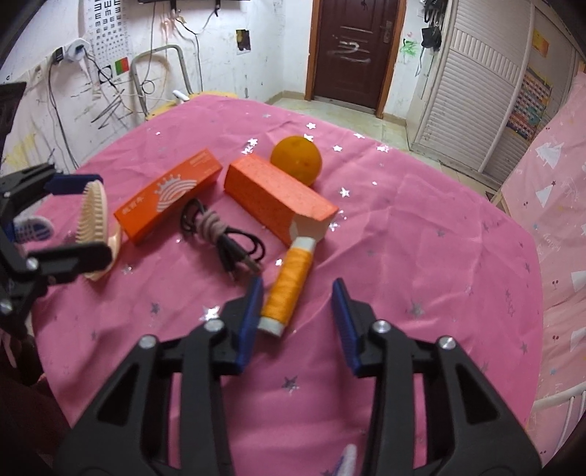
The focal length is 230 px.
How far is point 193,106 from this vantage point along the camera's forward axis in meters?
0.299

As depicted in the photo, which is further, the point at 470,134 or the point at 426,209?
the point at 470,134

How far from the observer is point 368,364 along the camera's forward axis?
0.212ft

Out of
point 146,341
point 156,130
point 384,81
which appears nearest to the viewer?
point 146,341

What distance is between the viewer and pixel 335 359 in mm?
105

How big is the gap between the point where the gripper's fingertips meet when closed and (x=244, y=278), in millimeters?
34

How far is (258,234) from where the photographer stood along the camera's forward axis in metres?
0.153

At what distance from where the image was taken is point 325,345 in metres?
0.110

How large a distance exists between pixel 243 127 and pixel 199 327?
9.42 inches

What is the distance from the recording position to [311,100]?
90.18 inches

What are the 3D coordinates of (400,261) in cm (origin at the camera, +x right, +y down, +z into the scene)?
(7.2, 2.1, 14.6)

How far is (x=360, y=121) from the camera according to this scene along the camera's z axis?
2030mm

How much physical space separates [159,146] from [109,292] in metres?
0.186

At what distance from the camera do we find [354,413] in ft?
0.277

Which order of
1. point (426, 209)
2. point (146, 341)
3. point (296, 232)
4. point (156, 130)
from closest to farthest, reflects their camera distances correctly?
point (146, 341)
point (296, 232)
point (426, 209)
point (156, 130)

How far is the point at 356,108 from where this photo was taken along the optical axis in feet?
7.272

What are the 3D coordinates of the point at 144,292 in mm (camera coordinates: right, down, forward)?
(-98, 39, 116)

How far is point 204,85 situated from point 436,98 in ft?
5.628

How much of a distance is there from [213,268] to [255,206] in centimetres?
5.3

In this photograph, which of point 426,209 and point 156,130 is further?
point 156,130

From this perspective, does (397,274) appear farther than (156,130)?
No

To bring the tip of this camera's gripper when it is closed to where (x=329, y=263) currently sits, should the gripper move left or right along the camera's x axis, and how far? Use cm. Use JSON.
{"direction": "right", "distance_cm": 1.9}

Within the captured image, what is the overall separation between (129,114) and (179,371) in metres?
1.174

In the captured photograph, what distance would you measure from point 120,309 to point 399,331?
15.6 centimetres

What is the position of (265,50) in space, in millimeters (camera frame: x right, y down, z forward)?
(-300, -1699, 1612)

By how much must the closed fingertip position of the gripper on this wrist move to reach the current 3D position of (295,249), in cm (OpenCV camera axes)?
(-0.2, -2.6, 0.0)

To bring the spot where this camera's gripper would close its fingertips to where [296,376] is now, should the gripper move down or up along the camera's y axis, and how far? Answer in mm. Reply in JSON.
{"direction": "down", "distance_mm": 38}
